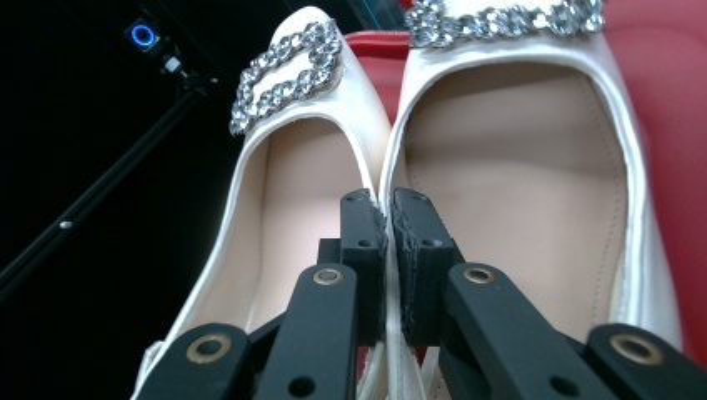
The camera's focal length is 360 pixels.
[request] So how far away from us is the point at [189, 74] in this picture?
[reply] 1.012 m.
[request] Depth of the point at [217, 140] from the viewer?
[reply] 1.105 m.
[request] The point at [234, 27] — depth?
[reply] 1.053 m.
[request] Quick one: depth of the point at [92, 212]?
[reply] 0.924 m.
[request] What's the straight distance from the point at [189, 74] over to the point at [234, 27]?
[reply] 0.192 m.
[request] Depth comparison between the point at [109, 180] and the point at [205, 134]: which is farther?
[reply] The point at [205, 134].
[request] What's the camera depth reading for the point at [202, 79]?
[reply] 1.036 m.
